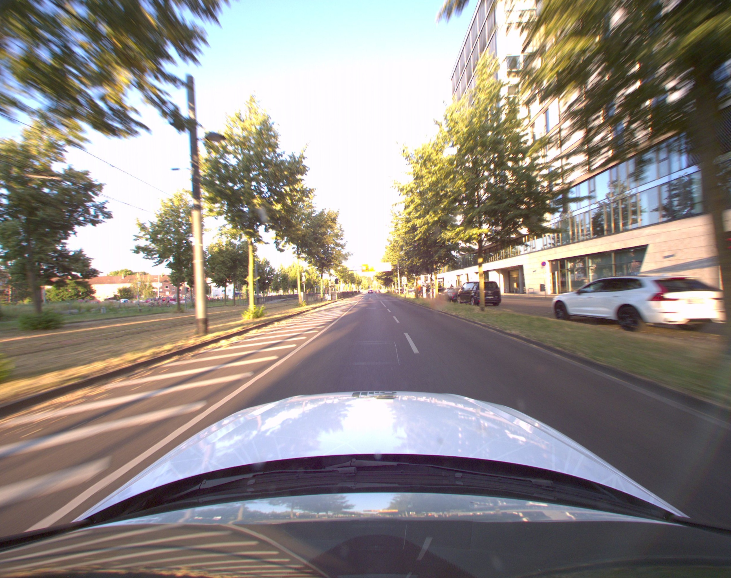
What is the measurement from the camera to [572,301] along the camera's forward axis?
10.2 m

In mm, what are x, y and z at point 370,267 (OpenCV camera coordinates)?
(-85, -4266, 58845)

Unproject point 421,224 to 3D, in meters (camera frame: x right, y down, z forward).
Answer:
(2.59, -3.13, 13.85)

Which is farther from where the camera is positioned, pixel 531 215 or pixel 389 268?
pixel 389 268

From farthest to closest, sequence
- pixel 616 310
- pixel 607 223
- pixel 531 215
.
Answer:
pixel 607 223 → pixel 531 215 → pixel 616 310

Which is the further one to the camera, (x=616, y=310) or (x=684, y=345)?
(x=616, y=310)

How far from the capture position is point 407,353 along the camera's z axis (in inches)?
248

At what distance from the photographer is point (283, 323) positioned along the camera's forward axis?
12992 mm

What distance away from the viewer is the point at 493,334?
836cm

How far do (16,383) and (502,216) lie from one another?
47.8 ft

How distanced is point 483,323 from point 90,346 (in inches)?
503

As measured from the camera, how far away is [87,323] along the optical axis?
16960mm

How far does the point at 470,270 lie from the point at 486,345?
47.3 m

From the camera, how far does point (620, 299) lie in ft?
27.1

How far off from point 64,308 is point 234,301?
30.8m

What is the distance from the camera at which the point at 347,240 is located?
34.4m

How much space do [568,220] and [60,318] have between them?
38.9 metres

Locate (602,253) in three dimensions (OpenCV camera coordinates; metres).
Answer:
(18.85, -2.75, 22.27)

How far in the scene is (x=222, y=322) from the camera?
1412 centimetres

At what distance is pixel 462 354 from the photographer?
20.1 feet

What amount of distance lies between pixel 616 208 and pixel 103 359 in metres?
30.7

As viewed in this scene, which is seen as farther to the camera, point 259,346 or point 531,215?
point 531,215

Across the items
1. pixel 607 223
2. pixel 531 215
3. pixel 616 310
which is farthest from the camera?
pixel 607 223
